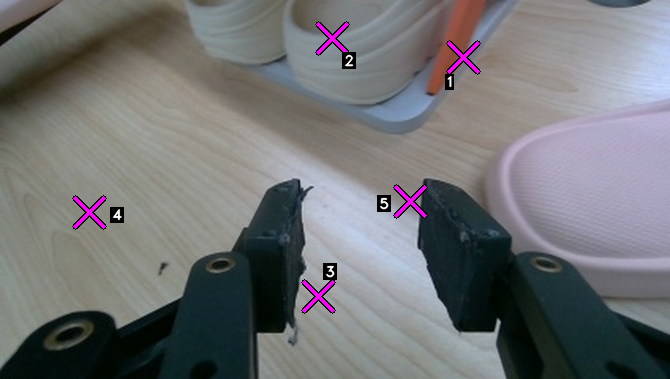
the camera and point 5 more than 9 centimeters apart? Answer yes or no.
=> Yes
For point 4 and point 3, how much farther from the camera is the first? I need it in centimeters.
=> ~6.7 centimeters
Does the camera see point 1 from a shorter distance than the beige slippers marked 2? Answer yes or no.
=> No
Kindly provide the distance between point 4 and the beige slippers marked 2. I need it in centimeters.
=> ~21.8 centimeters
